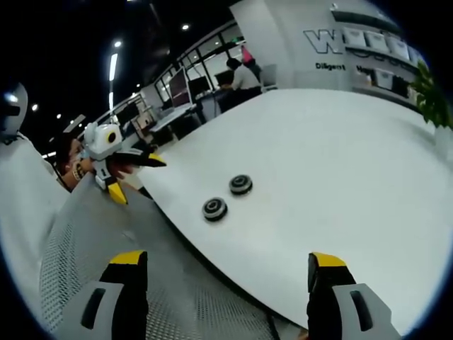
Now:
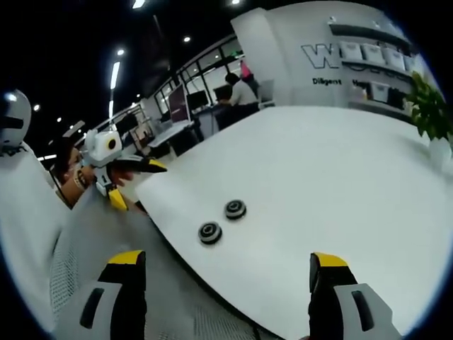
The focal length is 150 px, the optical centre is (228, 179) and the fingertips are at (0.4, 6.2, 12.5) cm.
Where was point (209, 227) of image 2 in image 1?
[214, 203]
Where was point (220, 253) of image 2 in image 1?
[225, 232]
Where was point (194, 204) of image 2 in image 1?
[196, 186]
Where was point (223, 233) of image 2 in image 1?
[228, 209]
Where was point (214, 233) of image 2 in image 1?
[219, 209]
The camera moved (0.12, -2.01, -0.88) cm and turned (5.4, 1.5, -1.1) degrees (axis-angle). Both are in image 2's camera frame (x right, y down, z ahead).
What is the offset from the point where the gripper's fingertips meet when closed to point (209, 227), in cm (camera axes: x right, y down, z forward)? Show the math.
Match in image 1: (214, 203)
Lens distortion: small
Corrected for the turn = (214, 203) rotated by (-5.4, -1.5, 1.1) degrees = (209, 218)
Shift in y = 218 - 227 = -9 px, too small to triangulate
Estimated depth ≈ 25.7 cm
Right of the camera ≈ -3.3 cm
Down from the camera ≈ 8.5 cm
From the fingertips = (right, down, depth) - fingertips = (-3.3, 8.5, 25.7) - (0.4, 6.2, 12.5) = (-3.7, 2.3, 13.2) cm
Between the fingers? no
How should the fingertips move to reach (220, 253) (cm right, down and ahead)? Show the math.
Match in image 1: (225, 232)
Lens distortion: small
Corrected for the turn = (225, 232) rotated by (-5.4, -1.5, 1.1) degrees = (220, 248)
Shift in y = 248 - 253 = -5 px, too small to triangulate
Estimated depth ≈ 22.6 cm
Right of the camera ≈ -1.3 cm
Down from the camera ≈ 12.2 cm
From the fingertips = (right, down, depth) - fingertips = (-1.3, 12.2, 22.6) - (0.4, 6.2, 12.5) = (-1.7, 6.0, 10.1) cm
Between the fingers? no
